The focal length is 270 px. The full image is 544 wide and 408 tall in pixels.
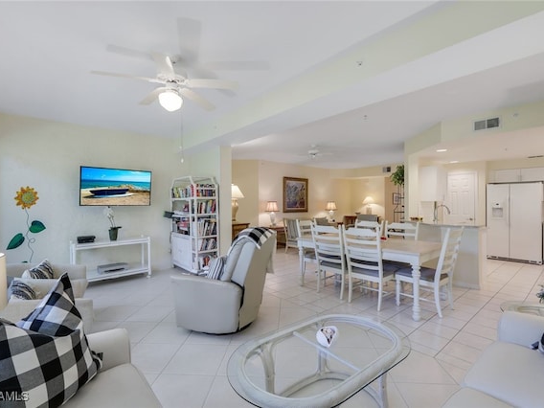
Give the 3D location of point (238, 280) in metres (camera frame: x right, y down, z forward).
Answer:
(-0.30, 0.69, 2.44)

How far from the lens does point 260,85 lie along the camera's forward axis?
112 inches

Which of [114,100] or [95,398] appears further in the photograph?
[114,100]

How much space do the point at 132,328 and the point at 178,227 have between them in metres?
2.37

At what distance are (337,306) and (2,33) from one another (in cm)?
391

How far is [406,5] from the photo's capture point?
1674 mm

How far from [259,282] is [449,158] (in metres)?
5.10

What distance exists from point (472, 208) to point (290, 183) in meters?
4.44

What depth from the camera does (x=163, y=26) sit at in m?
1.88

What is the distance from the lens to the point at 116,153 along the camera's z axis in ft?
14.7

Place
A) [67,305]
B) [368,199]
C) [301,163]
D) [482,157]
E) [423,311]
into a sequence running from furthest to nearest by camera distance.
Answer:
[368,199] > [301,163] > [482,157] > [423,311] > [67,305]

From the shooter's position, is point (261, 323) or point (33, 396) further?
point (261, 323)

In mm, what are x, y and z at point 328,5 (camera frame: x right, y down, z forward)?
(347, -1234, 1685)

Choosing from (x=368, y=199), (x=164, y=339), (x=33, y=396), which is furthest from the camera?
(x=368, y=199)

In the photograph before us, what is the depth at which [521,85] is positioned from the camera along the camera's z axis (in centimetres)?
278

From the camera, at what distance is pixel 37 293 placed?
211 centimetres

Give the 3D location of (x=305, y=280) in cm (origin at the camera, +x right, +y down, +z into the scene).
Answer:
(53, 123, 437)

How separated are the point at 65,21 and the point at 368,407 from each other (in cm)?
317

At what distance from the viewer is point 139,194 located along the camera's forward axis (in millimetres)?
4518

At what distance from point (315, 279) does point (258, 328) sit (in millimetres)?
1952

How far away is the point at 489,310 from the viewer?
3.09 metres

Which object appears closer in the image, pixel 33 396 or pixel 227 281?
pixel 33 396

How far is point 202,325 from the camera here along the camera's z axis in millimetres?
2458
